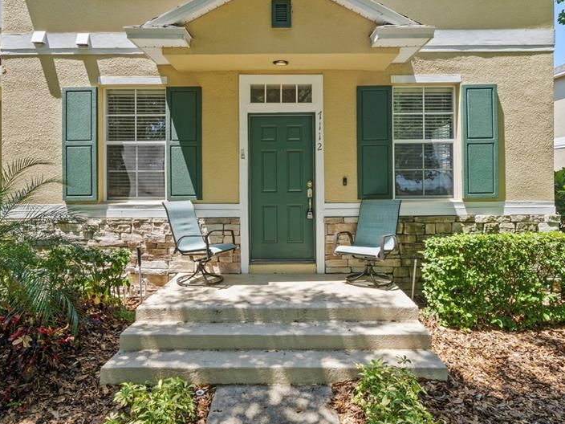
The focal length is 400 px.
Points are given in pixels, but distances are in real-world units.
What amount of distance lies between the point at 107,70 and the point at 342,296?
176 inches

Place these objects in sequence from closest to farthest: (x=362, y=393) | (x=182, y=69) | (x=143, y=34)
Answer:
(x=362, y=393)
(x=143, y=34)
(x=182, y=69)

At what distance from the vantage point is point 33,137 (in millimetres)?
5694

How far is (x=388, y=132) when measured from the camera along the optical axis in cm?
563

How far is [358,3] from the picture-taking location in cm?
465

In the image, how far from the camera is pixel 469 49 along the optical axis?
18.5ft

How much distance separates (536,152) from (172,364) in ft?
18.0

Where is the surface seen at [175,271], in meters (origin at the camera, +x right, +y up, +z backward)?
(-1.52, -0.83, -5.74)

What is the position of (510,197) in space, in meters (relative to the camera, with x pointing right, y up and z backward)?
(3.25, 0.21, -5.75)

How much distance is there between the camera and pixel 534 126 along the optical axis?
5.69 m

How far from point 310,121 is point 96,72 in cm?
313

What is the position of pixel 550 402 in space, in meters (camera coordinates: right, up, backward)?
(2.18, -1.55, -3.37)

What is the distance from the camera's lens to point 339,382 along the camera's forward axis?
11.5ft

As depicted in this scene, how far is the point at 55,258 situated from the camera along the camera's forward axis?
3592 mm

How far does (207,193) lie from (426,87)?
3.50m

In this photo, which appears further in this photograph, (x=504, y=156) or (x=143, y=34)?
(x=504, y=156)

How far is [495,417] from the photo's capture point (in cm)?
315

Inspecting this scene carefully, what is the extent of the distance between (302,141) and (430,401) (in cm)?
358

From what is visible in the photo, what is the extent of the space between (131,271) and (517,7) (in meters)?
6.67

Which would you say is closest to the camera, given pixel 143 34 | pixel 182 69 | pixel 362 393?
pixel 362 393

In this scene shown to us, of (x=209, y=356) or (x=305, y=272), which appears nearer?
(x=209, y=356)

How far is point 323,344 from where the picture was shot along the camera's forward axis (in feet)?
12.7

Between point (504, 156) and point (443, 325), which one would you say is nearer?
point (443, 325)
